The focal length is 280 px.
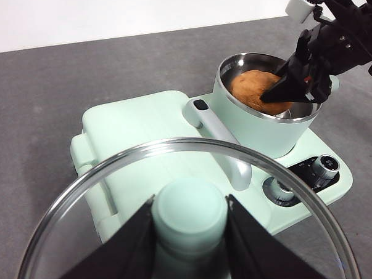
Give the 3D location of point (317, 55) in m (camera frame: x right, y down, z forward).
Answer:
(0.168, -0.108, 0.356)

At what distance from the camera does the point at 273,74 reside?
0.440m

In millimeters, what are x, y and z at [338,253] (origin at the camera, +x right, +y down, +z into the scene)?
(74, 55, 136)

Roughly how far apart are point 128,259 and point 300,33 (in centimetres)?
93.6

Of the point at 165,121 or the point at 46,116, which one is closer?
the point at 165,121

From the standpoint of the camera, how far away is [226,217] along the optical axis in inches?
4.23

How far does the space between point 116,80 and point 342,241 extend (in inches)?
20.61

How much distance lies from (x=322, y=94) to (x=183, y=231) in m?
0.322

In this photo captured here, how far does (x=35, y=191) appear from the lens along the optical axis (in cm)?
39.3

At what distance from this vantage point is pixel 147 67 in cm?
62.8

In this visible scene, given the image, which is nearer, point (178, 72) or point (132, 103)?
point (132, 103)

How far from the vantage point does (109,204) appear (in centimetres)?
32.0

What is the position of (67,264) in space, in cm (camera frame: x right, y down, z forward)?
(-11.7, 12.3, 27.9)

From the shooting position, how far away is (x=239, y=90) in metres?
0.414

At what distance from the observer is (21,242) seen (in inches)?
13.64

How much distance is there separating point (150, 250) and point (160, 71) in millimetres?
552

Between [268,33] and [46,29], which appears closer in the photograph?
[46,29]

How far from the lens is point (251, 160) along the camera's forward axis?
0.182 metres

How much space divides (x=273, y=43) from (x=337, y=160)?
0.462 meters

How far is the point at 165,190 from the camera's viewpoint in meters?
0.114

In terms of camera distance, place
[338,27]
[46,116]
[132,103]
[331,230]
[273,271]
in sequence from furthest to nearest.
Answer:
[46,116] > [132,103] > [338,27] > [331,230] > [273,271]

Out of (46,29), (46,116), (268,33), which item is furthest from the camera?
(268,33)

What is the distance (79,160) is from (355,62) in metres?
0.354
